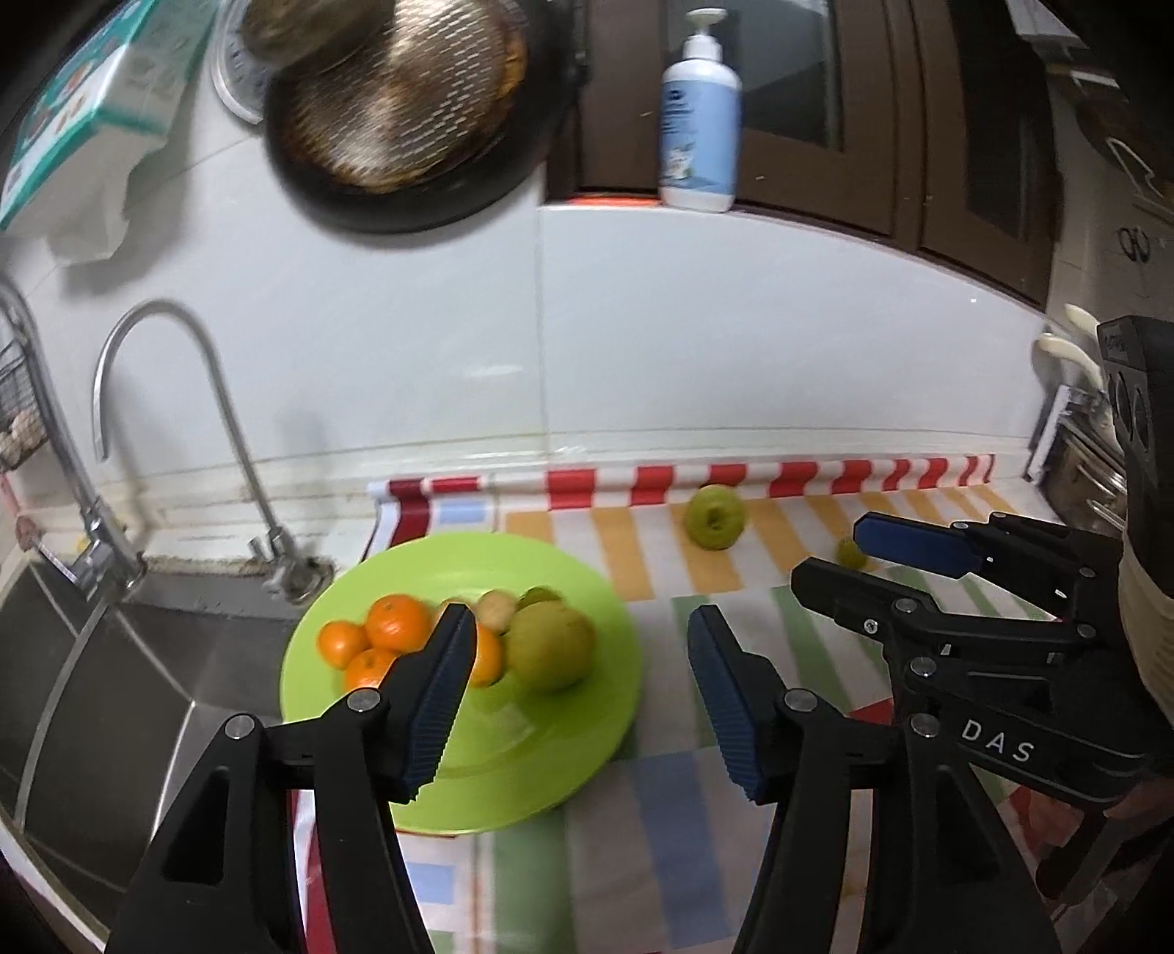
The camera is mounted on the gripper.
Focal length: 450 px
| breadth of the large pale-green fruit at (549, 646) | 4.6 centimeters. |
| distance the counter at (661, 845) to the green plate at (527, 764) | 7.9 centimeters. |
